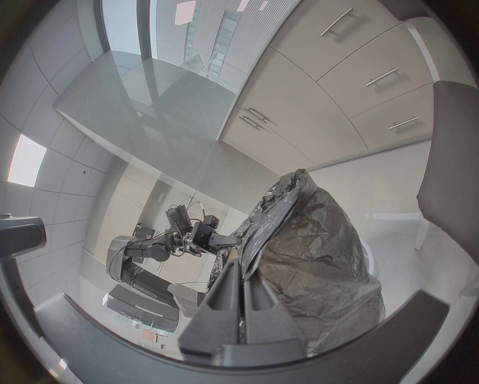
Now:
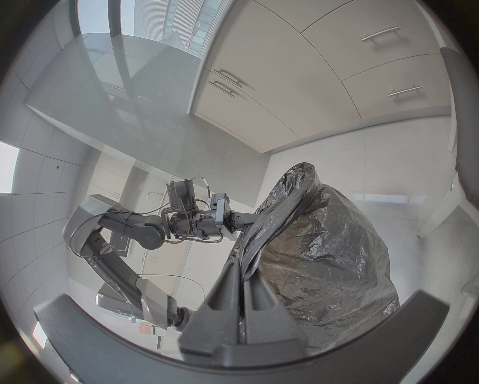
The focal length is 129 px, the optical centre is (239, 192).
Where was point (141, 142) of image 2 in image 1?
[176, 163]
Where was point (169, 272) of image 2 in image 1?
[183, 283]
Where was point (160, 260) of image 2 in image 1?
[175, 270]
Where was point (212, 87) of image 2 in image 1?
[241, 121]
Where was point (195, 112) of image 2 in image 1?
[223, 139]
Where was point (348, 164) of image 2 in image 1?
[357, 187]
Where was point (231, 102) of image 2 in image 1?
[256, 133]
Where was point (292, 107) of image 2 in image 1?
[308, 140]
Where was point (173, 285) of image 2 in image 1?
hidden
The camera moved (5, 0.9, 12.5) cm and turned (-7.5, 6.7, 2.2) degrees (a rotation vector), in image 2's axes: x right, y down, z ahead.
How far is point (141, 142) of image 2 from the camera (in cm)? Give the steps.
Match in image 1: (176, 163)
Lens distortion: too large to triangulate
Depth by eye ≈ 68.2 cm
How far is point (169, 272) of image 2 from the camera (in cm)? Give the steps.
Match in image 1: (183, 283)
Lens distortion: too large to triangulate
Depth by eye ≈ 204.3 cm
